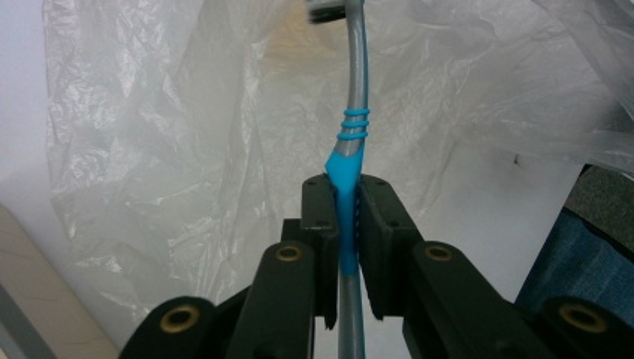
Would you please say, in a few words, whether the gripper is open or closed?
Closed around an object
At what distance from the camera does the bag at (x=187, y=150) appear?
Depth: 233 mm.
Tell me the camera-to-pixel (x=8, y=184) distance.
About 226 mm from the camera.
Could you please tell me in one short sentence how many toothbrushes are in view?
There is one toothbrush in view.
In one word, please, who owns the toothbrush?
Unknown
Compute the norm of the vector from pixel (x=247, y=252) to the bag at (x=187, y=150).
Just about 85 mm.
